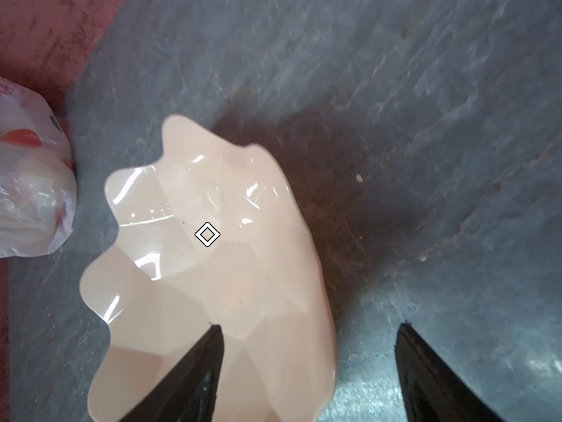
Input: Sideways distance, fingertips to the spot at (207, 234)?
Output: It comes to 9.2 cm to the left.
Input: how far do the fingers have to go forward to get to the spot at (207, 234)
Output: 13.1 cm forward.
